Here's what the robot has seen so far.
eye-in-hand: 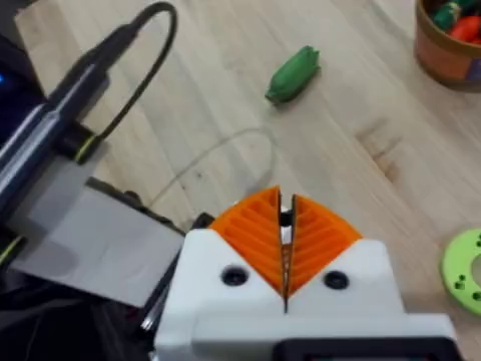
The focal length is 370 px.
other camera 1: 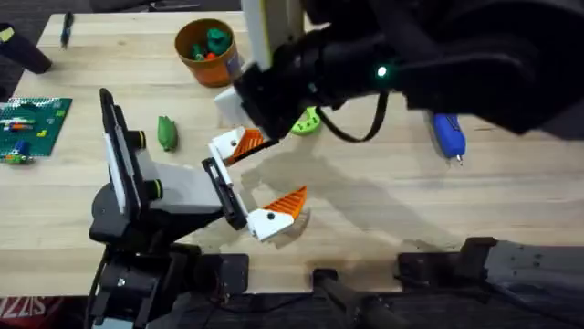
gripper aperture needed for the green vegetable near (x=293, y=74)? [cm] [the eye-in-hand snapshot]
approx. 4cm
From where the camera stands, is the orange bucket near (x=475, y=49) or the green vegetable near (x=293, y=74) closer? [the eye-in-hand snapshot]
the orange bucket
